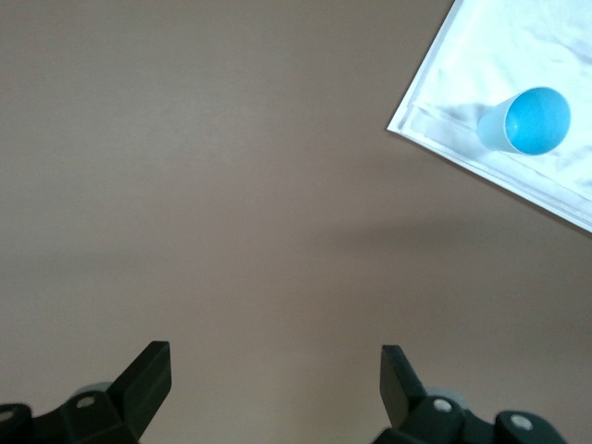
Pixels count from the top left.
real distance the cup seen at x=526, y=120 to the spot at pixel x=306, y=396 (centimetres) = 52
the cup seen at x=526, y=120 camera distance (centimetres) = 46
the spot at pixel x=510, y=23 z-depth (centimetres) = 46
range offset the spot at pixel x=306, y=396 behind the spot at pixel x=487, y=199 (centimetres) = 8
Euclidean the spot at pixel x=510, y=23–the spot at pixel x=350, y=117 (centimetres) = 23
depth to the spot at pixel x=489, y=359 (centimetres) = 56
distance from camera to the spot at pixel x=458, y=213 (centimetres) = 51
